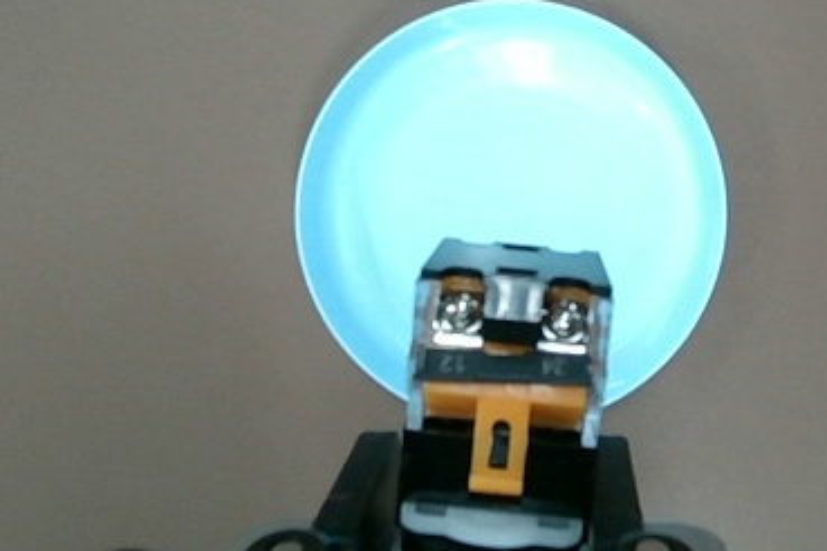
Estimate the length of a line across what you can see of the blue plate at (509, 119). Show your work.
True size ≈ 18.4 cm
Edges: (296, 191), (724, 205)
Size in pixels = √((724 − 296)² + (205 − 191)²) = 428 px
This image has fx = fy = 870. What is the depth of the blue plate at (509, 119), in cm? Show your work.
Depth = focal length × true size / size in pixels = 870 × 18.4 / 428 = 37.4 cm
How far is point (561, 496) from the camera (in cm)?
13.3
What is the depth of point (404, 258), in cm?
38.8
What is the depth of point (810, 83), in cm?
39.5
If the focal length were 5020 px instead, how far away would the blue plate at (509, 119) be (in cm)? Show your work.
Depth = focal length × true size / size in pixels = 5020 × 18.4 / 428 = 215.8 cm
